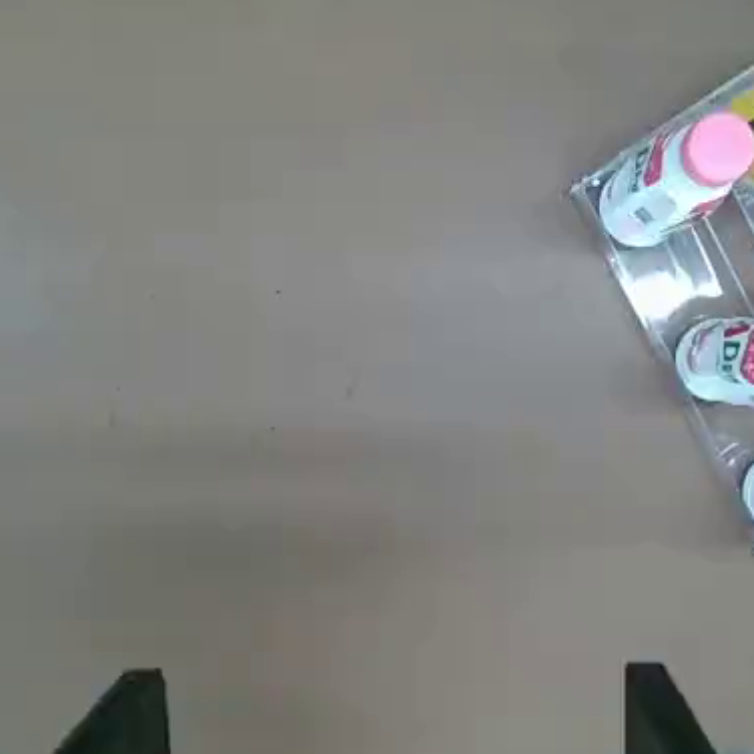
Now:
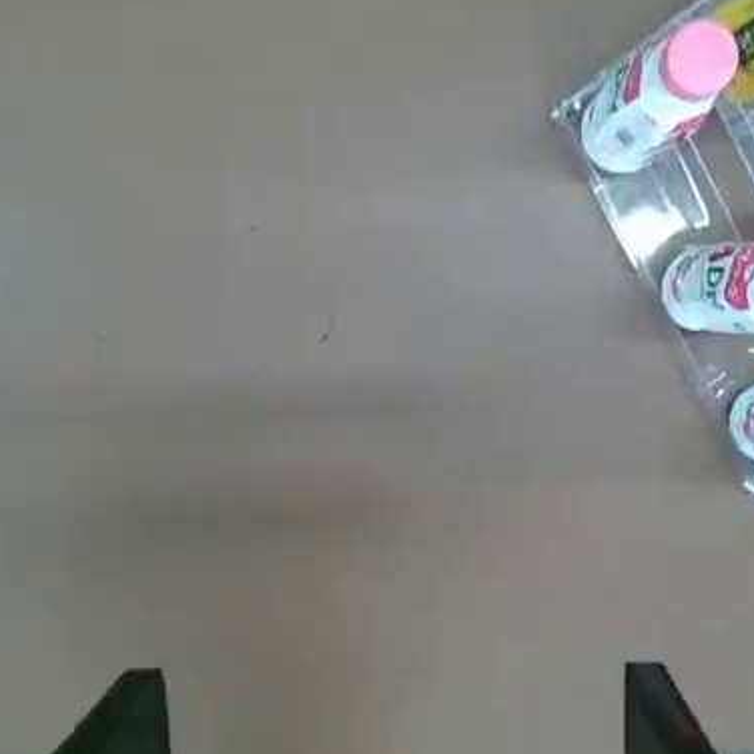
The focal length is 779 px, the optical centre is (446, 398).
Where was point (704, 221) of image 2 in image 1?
[717, 292]
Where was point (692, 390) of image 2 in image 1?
[706, 457]
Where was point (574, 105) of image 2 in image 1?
[593, 182]
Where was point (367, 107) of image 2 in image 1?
[394, 179]
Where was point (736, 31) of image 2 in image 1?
[752, 121]
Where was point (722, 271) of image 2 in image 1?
[738, 346]
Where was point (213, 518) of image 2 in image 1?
[229, 575]
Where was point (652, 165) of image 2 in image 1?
[668, 240]
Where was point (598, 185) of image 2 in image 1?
[614, 256]
